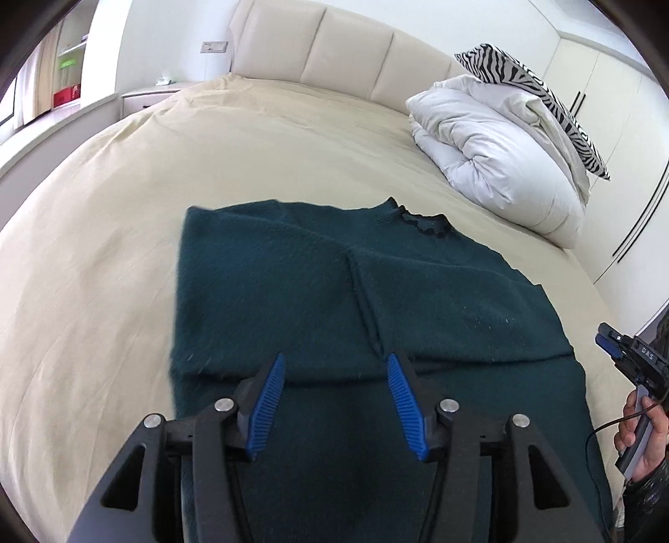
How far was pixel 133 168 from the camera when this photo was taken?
8.40 inches

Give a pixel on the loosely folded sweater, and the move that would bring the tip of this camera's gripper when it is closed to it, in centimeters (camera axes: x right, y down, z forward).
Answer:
[318,292], offset (-1.1, -3.2, 4.3)

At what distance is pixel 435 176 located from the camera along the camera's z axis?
55.4 centimetres

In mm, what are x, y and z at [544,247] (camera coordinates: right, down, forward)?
(578, -114, 523)

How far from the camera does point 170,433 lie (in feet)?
0.205

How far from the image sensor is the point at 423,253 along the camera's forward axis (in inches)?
10.69

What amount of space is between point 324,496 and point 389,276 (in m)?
0.168

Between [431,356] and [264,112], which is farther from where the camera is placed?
[264,112]

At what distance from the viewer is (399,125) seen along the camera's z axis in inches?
37.95

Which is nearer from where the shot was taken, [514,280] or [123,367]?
[123,367]

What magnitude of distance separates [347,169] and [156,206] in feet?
0.910

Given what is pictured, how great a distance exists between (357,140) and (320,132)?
0.305 feet

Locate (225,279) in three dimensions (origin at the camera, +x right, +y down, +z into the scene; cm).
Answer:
(-7.0, -0.6, 15.4)

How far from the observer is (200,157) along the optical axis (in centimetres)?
26.6

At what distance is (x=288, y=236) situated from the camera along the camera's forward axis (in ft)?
0.645

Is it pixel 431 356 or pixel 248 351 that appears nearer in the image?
pixel 248 351

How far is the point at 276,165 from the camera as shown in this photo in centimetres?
30.1

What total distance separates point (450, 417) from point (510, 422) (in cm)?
2.3
